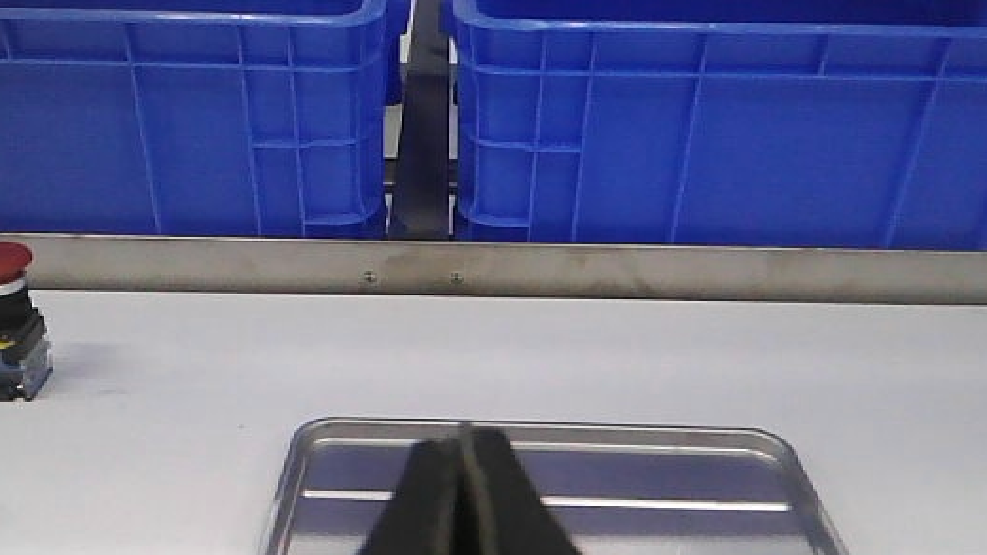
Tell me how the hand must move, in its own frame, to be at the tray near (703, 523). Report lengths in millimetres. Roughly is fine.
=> right 108, down 175 and forward 229
